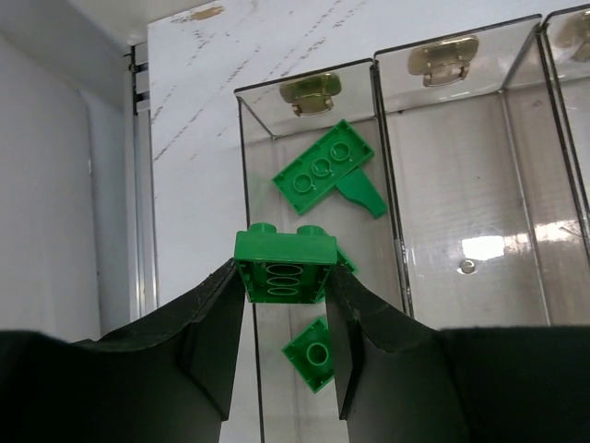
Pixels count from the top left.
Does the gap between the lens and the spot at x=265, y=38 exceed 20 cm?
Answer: yep
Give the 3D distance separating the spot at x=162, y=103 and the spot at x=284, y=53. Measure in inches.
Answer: About 4 in.
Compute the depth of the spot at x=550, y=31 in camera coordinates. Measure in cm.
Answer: The spot at x=550, y=31 sits about 18 cm away.
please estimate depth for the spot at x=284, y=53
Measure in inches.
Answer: I'd say 11 in.
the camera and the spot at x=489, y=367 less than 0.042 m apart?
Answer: yep
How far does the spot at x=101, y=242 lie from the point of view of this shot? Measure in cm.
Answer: It's 36 cm away.
